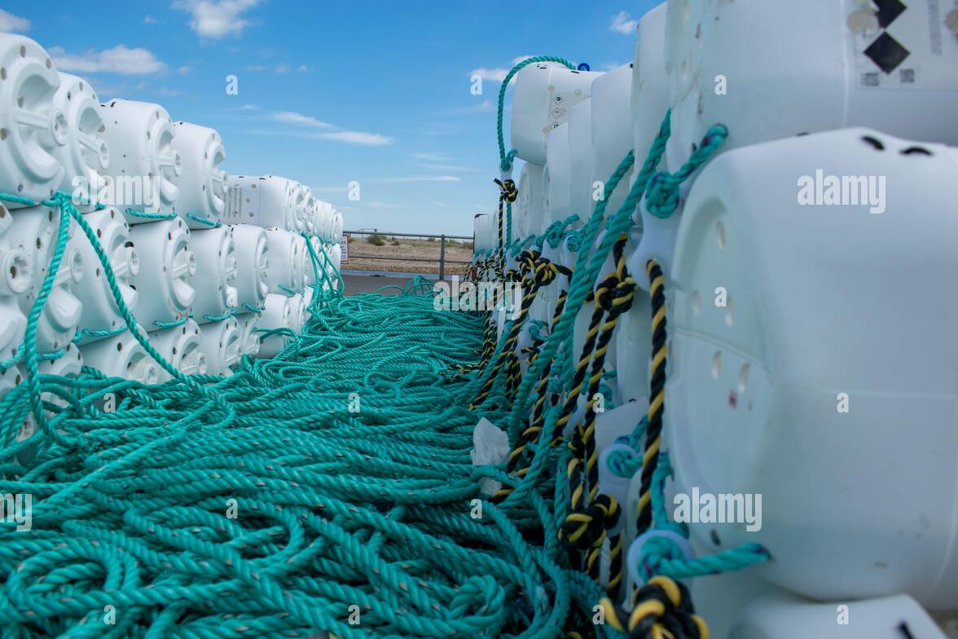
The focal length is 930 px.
Q: So how far away from us is the yellow and black striped rope at (656,394) in this picture?
[1] 3.3 metres
[2] 1.7 metres
[3] 6.2 metres
A: 2
Q: distance from camera to the teal rope at (503,94)?
[1] 4.0 metres
[2] 2.7 metres
[3] 5.9 metres
A: 1
Q: Does the yellow and black striped rope at (656,394) measure wider than 0.05 metres across?
[1] No
[2] Yes
A: 1
